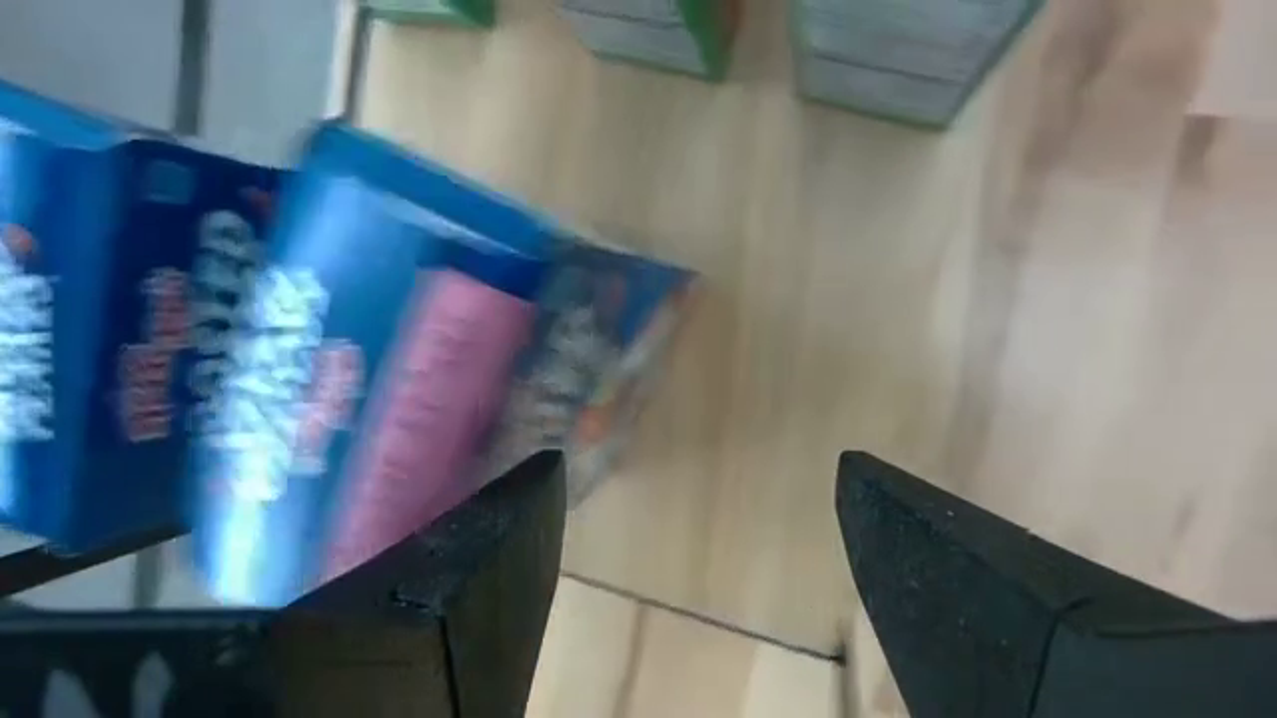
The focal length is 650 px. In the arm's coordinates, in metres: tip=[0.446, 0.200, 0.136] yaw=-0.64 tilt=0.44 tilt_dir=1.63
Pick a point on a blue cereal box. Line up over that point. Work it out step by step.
Blue cereal box: pixel (134, 216)
Where the gripper would land: (765, 422)
Gap right in the image ≈ -0.087 m
Gap up in the image ≈ 0.044 m
Image right, in the arm's axes = (cos(yaw), sin(yaw)) = (cos(-0.64), sin(-0.64)) = (0.802, -0.597)
Image up, in the arm's axes = (-sin(yaw), cos(yaw)) = (0.597, 0.802)
Move = gap right · image right + gap up · image up = -0.087 · (0.802, -0.597) + 0.044 · (0.597, 0.802) = (-0.044, 0.087) m
New position = tip + move = (0.446, 0.200) + (-0.044, 0.087) = (0.402, 0.287) m
Length of the move = √((-0.044)² + 0.087²) = 0.097 m
Already lined up (within 0.02 m)? 0.097 ≥ 0.02, so no
